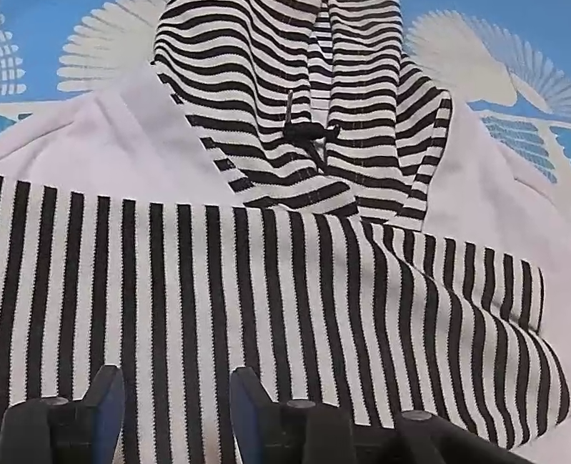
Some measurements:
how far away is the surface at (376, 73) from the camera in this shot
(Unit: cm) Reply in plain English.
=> 40 cm from the camera.
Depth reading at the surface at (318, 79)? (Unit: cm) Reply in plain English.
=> It's roughly 40 cm from the lens.
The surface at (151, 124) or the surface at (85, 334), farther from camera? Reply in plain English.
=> The surface at (151, 124) is the more distant one.
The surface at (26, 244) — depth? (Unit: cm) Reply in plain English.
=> Looks like 25 cm.
